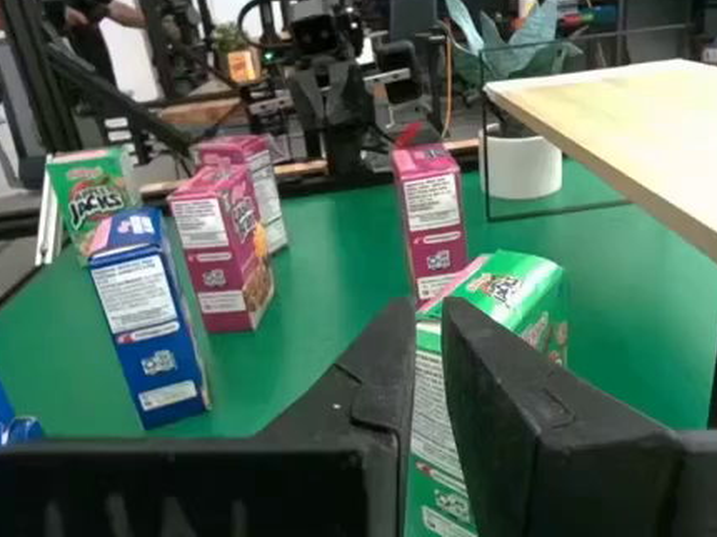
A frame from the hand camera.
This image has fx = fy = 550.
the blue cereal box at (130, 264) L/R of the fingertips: left
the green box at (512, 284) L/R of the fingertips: right
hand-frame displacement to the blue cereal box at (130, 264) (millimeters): left 154 / down 66 / forward 181
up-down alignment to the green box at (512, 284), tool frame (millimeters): down 39
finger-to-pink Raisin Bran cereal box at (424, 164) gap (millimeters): 291
